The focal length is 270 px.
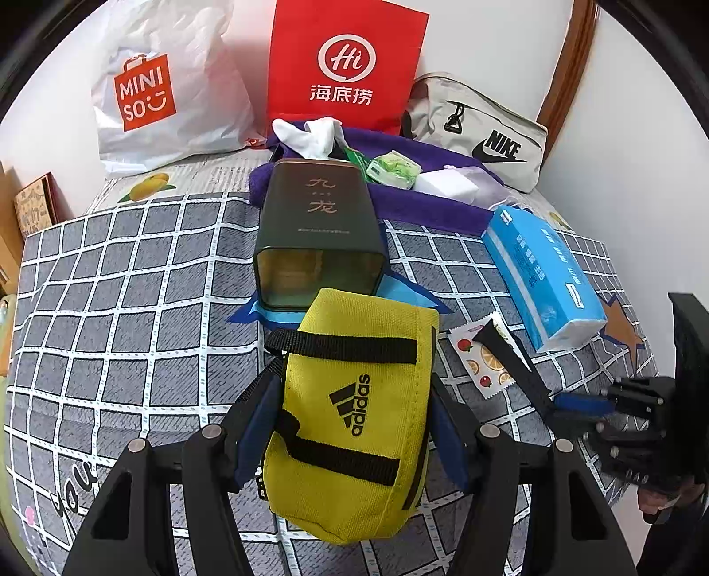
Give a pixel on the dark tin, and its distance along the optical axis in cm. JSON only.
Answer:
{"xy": [319, 230], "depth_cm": 15.6}

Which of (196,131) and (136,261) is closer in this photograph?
(136,261)

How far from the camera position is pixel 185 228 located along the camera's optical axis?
0.211m

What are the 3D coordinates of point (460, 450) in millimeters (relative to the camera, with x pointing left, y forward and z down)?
(-33, 69, 43)

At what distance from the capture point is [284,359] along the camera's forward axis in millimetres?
116

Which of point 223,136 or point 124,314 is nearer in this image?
point 124,314

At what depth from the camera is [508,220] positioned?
0.242 metres

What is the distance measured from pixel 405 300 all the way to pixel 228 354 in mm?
138

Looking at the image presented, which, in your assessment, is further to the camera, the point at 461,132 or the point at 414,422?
the point at 461,132

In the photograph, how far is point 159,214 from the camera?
207 millimetres

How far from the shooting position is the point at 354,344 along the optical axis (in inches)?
4.38

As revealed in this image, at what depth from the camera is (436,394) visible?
96 millimetres

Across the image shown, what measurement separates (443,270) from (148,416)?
268mm

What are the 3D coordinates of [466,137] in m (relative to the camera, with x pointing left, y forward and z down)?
(-0.207, 0.382, -0.303)

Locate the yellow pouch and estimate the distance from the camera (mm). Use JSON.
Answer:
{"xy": [355, 412], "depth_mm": 104}

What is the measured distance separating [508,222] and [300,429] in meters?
0.273

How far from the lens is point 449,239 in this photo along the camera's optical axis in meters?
0.279

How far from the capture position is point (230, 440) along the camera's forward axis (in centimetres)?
7.0
